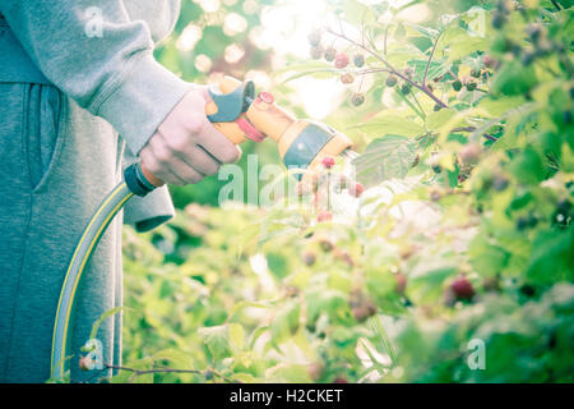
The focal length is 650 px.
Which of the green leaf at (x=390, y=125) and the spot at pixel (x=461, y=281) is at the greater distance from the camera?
The green leaf at (x=390, y=125).
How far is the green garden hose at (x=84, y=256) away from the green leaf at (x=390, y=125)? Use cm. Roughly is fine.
32cm.
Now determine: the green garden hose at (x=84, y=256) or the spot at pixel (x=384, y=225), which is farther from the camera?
The green garden hose at (x=84, y=256).
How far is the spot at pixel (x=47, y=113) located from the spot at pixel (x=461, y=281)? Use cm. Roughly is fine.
43cm.
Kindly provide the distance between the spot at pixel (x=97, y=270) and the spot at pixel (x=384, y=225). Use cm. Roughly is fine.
37cm.
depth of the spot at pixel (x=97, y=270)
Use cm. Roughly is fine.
69cm.
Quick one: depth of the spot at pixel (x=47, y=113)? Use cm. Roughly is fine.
62cm.
